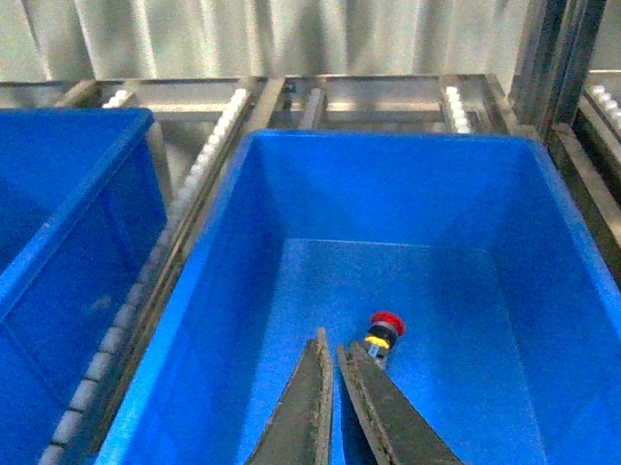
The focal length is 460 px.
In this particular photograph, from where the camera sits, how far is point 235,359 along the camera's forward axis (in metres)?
0.481

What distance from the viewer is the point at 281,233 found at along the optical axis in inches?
25.32

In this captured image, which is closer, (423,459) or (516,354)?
(423,459)

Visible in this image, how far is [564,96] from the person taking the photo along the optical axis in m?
0.876

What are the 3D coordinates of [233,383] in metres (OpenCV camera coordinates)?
(-0.079, 0.155, 0.458)

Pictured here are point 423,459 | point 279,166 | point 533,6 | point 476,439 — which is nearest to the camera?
point 423,459

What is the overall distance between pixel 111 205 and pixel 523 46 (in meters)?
0.839

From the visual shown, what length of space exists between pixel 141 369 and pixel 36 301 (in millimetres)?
164

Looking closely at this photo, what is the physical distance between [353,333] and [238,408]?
15.2 centimetres

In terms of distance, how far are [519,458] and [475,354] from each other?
114 mm

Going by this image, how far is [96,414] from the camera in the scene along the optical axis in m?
0.445

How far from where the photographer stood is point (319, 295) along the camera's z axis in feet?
1.832

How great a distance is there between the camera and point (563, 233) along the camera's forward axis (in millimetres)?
422

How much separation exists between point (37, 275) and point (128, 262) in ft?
0.567

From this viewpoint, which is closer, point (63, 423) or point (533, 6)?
point (63, 423)

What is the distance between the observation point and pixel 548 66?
0.870 meters

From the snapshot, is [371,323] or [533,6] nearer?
[371,323]

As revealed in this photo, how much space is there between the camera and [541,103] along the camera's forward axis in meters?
0.890

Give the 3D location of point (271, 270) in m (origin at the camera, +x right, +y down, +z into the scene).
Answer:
(-0.051, 0.050, 0.595)

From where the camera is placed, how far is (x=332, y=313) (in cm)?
53.4

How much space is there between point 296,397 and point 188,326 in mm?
290

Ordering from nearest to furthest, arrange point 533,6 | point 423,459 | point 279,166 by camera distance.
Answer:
point 423,459
point 279,166
point 533,6

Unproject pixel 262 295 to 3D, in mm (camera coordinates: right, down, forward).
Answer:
(-60, 78, 561)
